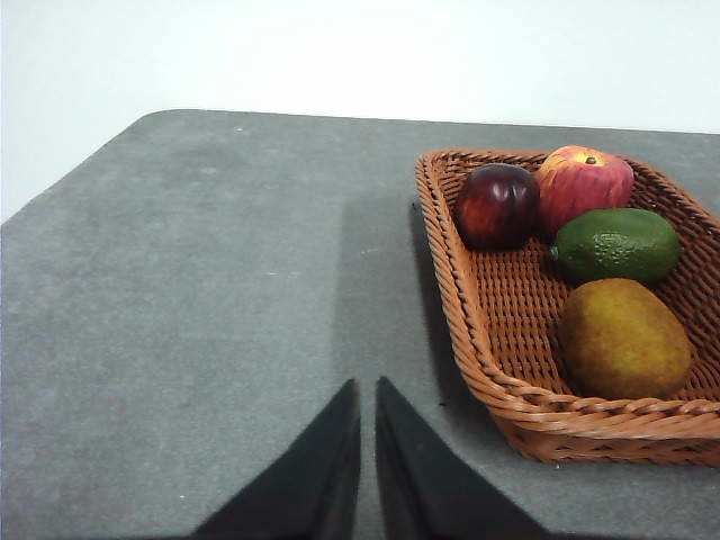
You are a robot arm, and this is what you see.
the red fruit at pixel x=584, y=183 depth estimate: 36.5 cm.
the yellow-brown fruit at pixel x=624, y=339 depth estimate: 24.8 cm.
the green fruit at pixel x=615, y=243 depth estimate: 32.7 cm.
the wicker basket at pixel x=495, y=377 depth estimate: 20.6 cm.
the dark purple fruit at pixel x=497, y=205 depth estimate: 36.5 cm.
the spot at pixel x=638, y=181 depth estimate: 41.5 cm.
